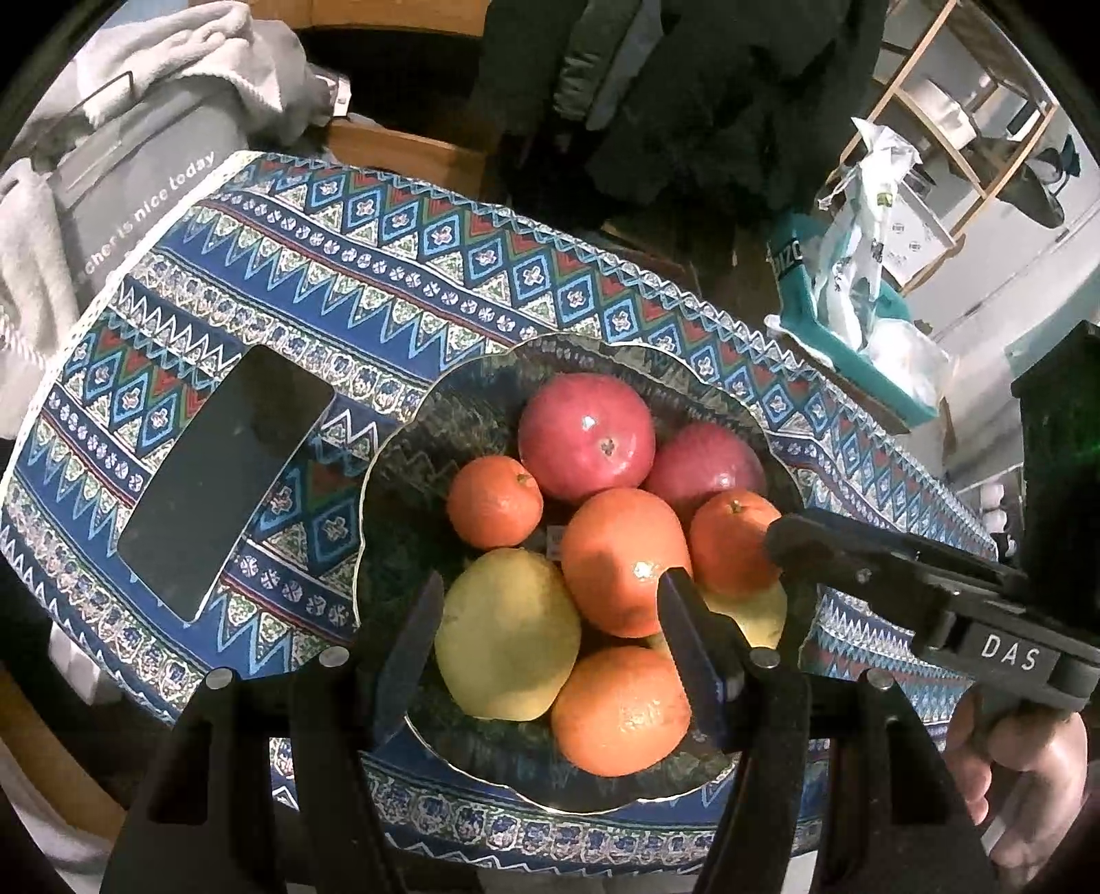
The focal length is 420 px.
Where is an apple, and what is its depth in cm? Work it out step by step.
Position in the image: (586, 426)
Edge pixels: (520, 453), (650, 415)
Size in pixels = √((650 - 520)² + (453 - 415)²) = 135 px
Real size ≈ 6.7 cm
Depth = focal length · real size / size in pixels = 420 · 6.7 / 135 = 20.8 cm
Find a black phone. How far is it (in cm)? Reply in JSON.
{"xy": [212, 482], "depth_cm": 17.6}
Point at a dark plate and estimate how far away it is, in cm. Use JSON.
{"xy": [467, 417], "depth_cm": 24.2}
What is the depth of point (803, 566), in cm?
11.5
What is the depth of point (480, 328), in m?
0.263
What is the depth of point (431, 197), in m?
0.263
